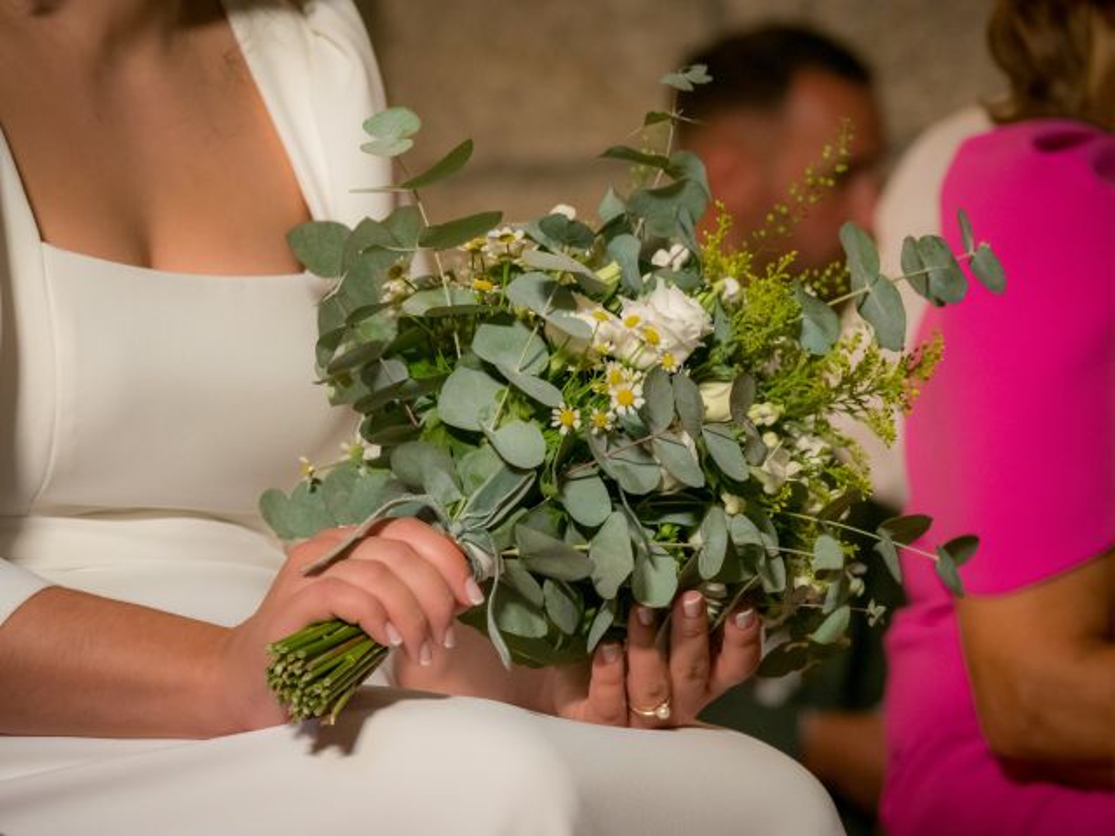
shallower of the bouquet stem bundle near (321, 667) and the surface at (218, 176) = bouquet stem bundle near (321, 667)
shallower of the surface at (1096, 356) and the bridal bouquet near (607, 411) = bridal bouquet near (607, 411)
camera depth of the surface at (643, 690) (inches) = 57
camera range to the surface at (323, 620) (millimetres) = 1306
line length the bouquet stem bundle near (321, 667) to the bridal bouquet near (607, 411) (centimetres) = 22
